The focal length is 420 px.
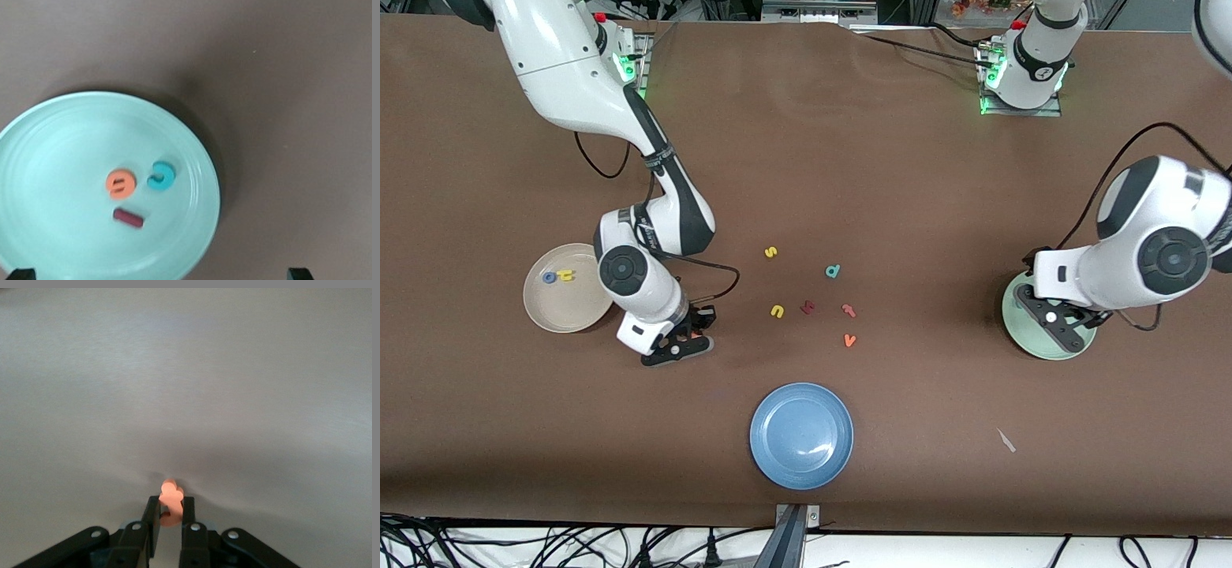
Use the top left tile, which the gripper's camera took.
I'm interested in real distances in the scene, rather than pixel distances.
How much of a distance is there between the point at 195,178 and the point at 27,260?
162 millimetres

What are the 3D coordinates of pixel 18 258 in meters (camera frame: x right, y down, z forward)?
(-0.143, 0.101, 0.367)

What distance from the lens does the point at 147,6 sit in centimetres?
32.4

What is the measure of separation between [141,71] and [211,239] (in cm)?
15.3

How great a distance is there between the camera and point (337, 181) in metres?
0.39

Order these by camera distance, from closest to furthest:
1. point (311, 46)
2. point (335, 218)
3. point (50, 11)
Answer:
1. point (50, 11)
2. point (311, 46)
3. point (335, 218)

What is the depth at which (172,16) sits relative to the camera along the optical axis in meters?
0.33

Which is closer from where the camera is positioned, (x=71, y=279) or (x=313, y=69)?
(x=313, y=69)

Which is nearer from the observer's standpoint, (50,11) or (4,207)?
(50,11)

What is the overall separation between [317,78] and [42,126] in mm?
231

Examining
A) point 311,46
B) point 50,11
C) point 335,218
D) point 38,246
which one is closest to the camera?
point 50,11

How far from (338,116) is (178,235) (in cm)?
17.7

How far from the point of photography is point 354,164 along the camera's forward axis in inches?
15.34

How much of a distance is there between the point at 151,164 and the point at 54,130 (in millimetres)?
84

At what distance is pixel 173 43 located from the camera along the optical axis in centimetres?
33.6

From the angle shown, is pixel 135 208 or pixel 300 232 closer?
pixel 135 208

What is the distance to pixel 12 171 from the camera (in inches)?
13.84

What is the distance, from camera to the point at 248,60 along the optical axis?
0.35 meters

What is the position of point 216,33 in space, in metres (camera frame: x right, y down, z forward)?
(0.025, -0.086, 0.337)

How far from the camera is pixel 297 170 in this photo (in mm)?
386

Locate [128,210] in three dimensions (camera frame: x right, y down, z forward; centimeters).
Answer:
(-5.1, 6.1, 37.6)

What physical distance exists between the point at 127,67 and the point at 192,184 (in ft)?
0.37

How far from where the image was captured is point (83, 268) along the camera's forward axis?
1.267 feet
